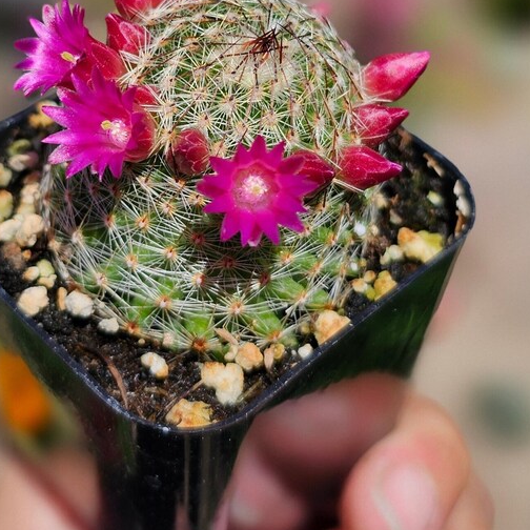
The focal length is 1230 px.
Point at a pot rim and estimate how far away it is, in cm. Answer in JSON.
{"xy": [259, 398], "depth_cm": 17.5}
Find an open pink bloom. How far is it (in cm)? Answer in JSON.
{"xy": [257, 192], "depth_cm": 16.5}
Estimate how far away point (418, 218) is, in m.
0.20
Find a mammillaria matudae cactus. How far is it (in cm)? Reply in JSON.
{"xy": [211, 156], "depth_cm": 17.2}
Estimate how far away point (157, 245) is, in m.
0.18
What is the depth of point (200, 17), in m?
0.18
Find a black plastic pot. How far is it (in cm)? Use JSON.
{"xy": [167, 462], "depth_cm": 17.6}
